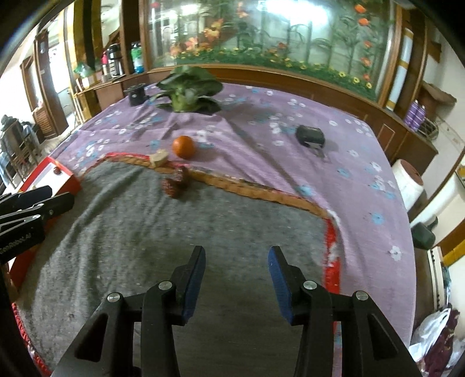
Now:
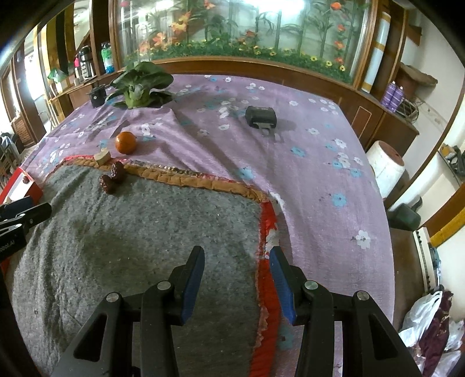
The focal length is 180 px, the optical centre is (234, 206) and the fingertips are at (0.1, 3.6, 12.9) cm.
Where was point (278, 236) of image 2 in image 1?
[338, 248]
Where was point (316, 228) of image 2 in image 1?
[361, 242]
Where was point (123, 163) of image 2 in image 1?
[187, 168]
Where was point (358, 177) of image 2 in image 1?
[392, 199]
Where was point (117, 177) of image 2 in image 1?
[183, 182]
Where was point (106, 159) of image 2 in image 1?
[164, 161]
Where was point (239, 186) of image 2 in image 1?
[306, 202]
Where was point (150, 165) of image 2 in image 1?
[217, 174]
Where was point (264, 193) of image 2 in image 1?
[323, 210]
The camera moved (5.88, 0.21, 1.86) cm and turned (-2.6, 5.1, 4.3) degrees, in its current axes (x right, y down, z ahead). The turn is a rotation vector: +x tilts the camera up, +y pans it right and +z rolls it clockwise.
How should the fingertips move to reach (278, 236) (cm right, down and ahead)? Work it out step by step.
In image 1: (338, 248)
Lens distortion: too large to triangulate
Depth ≈ 15.8 cm
Right of the camera ≈ 4.0 cm
Down from the camera ≈ 2.7 cm
Offset = (right, down, depth) - fingertips = (4.0, 2.7, 15.8) - (0.1, 3.6, 12.9) = (3.9, -0.9, 2.9) cm
Between the fingers? no
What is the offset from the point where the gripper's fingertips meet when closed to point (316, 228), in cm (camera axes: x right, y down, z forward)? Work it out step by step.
In image 1: (361, 242)
Lens distortion: too large to triangulate
Depth ≈ 17.6 cm
Right of the camera ≈ 8.7 cm
Down from the camera ≈ 2.3 cm
Offset = (right, down, depth) - fingertips = (8.7, 2.3, 17.6) - (0.1, 3.6, 12.9) = (8.6, -1.3, 4.7) cm
Between the fingers? no
